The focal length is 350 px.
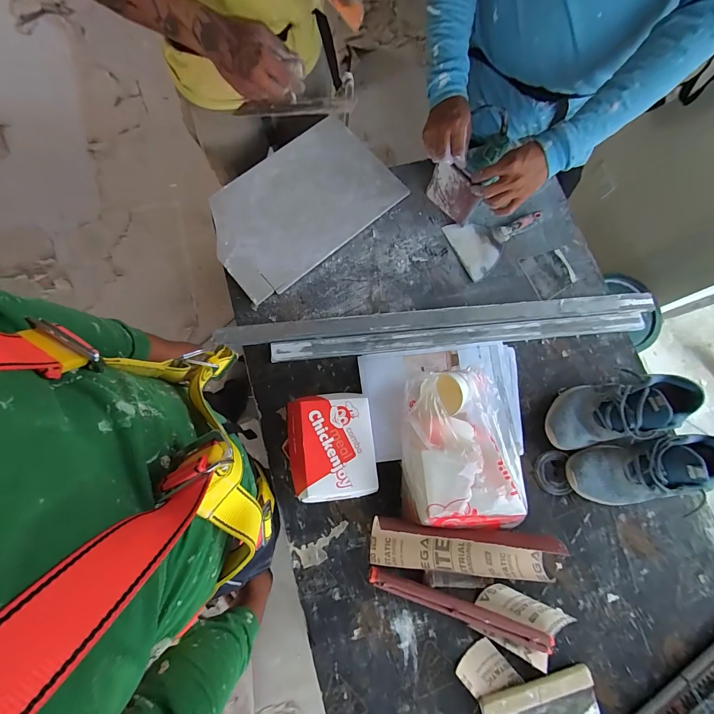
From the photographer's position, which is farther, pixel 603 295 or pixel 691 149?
pixel 691 149

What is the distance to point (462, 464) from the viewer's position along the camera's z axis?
0.508m

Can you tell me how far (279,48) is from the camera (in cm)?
57.9

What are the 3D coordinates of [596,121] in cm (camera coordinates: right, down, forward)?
(38.1, -37.6, 59.4)

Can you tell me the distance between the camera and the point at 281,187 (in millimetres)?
769

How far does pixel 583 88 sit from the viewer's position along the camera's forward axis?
68.5 cm

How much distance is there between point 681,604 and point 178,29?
1.270m

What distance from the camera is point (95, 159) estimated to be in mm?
1631

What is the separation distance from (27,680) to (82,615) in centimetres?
3.0

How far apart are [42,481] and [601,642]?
853 mm

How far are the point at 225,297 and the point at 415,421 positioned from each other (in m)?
1.234

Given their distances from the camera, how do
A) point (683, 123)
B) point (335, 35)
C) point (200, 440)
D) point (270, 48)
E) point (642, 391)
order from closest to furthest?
point (200, 440) → point (270, 48) → point (642, 391) → point (683, 123) → point (335, 35)

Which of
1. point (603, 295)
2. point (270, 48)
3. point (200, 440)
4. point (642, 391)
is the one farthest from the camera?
point (603, 295)

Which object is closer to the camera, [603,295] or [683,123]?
[603,295]

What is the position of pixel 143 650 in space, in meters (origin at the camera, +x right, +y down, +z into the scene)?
(-0.140, 0.192, 0.216)

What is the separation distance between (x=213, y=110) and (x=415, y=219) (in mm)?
490

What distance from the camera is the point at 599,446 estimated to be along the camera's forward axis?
672 mm

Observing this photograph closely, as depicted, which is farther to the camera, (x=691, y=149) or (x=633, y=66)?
(x=691, y=149)

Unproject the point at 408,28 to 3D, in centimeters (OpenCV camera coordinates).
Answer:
(25.1, -165.1, 183.7)

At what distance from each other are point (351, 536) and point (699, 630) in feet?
2.087

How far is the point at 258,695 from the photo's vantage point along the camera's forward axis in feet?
3.761

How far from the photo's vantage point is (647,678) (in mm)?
606

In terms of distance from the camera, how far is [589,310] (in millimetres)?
742
